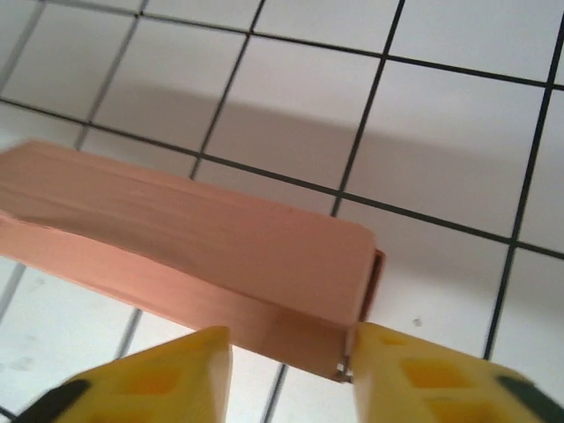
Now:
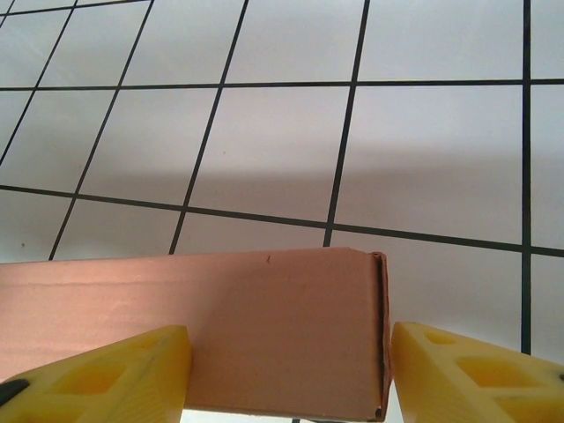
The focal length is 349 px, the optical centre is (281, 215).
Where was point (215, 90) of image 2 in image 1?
[243, 37]
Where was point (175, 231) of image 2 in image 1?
[190, 175]
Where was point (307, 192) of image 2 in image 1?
[323, 158]
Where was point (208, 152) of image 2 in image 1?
[229, 102]
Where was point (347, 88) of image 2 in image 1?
[377, 60]
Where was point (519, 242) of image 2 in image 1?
[508, 235]
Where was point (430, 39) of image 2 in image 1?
[467, 23]
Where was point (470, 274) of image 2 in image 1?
[459, 256]
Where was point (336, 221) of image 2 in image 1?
[347, 190]
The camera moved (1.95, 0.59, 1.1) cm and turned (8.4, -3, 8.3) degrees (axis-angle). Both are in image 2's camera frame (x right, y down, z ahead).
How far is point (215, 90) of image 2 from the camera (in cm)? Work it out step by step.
In image 1: (243, 37)
Lens distortion: small
With the camera's turn undone = (243, 37) rotated by (-8.4, 3, -8.3) degrees = (243, 103)
Parallax in x = 243 - 215 = 28 px
Pixels from centre = 243 - 281 = -38 px
Depth = (focal length * move right - pixels from centre * move ahead) / parallax = (349 * 1.95 - (-38) * 1.1) / 28 = (680.55 - (-41.8)) / 28 = 722.35 / 28 = 25.8 cm
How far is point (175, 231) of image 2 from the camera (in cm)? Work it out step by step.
In image 1: (190, 175)
Lens distortion: small
With the camera's turn undone = (190, 175) rotated by (-8.4, 3, -8.3) degrees = (208, 238)
Parallax in x = 208 - 175 = 33 px
Pixels from centre = 208 - 281 = -73 px
Depth = (focal length * move right - pixels from centre * move ahead) / parallax = (349 * 1.95 - (-73) * 1.1) / 33 = (680.55 - (-80.3)) / 33 = 760.85 / 33 = 23.1 cm
